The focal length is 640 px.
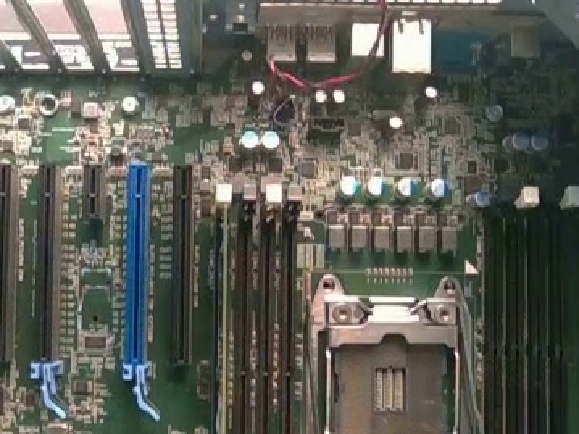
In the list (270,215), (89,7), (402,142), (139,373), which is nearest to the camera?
(89,7)

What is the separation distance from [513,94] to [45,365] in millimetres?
252

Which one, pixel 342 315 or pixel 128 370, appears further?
pixel 342 315

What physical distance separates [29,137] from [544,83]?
246 mm

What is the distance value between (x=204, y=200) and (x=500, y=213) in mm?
138

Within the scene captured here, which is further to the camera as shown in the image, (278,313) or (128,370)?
(278,313)

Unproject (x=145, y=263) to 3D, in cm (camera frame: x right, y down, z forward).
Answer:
(-6.5, 2.1, 28.3)

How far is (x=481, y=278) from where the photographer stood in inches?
12.16

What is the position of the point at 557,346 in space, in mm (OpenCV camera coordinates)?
(123, 61, 307)

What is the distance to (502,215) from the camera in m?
0.310

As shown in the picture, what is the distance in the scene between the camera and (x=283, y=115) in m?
0.289

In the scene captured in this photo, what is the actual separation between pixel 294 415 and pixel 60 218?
0.460 feet

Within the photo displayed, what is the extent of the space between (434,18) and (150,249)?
6.31 inches

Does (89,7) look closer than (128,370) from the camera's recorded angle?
Yes

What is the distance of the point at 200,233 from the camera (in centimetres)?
29.4

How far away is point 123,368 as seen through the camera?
26.9 cm

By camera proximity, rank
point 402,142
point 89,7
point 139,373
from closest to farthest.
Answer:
point 89,7 → point 139,373 → point 402,142

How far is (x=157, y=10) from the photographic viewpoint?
0.762 ft

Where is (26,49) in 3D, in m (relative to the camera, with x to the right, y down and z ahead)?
(-0.113, -0.072, 0.267)

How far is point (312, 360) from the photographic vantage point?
0.951ft

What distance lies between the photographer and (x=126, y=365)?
270 mm

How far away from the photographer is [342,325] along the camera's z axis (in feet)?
0.954

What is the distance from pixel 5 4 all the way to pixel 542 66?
244 millimetres
